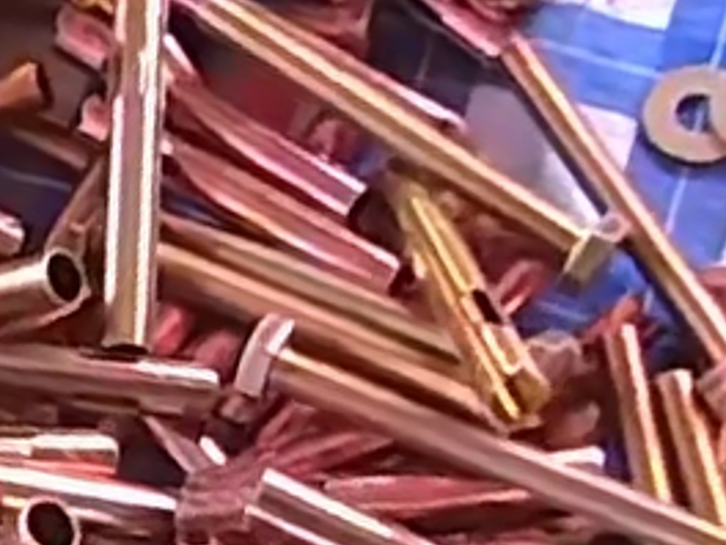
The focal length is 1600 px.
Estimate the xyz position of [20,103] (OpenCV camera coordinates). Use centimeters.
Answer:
(-7.9, -3.9, 37.1)

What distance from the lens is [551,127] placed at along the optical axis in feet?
1.206

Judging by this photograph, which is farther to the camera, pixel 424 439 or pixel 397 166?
pixel 397 166

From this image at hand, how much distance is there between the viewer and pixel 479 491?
0.312m

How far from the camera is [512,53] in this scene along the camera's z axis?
1.238 ft

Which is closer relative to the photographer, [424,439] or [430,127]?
[424,439]

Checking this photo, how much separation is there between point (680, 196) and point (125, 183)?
0.124 meters

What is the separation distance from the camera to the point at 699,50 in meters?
0.382

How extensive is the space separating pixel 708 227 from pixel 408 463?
9.4cm

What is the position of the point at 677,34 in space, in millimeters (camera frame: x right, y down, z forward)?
(73, -55, 385)

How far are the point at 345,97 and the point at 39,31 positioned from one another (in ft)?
0.287

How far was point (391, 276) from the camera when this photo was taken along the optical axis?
334mm

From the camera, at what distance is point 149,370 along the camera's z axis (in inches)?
12.95

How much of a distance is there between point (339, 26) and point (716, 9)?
8.8 centimetres

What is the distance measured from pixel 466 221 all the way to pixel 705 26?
0.081 meters

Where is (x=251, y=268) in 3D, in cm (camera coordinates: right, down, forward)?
(-2.4, -0.1, 34.2)

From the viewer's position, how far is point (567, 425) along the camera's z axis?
32.9 centimetres

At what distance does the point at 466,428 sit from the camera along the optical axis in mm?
310

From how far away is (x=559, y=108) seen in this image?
0.367 metres

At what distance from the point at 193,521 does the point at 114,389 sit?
1.50 inches
